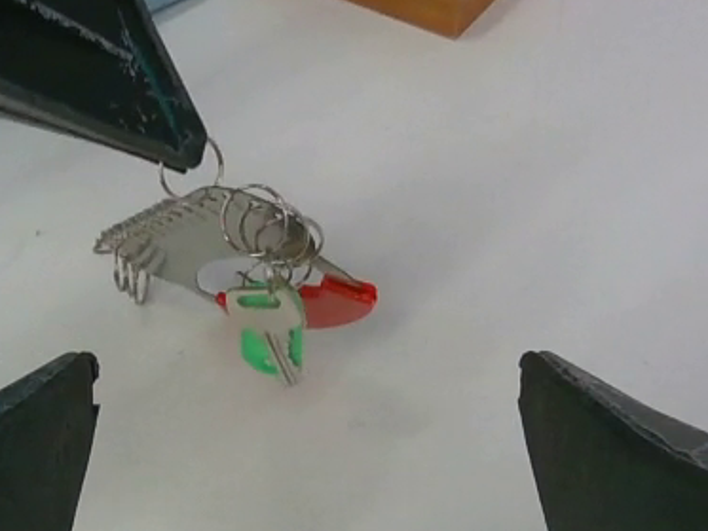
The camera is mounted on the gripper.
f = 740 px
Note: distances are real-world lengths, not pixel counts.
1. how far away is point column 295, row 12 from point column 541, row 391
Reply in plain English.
Straight-line distance, point column 541, row 391 to point column 295, row 12: 0.421 m.
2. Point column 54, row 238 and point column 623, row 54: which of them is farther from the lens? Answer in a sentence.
Comparing how far point column 54, row 238 and point column 623, row 54 are from the camera, the farther is point column 623, row 54.
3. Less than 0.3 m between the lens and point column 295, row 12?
no
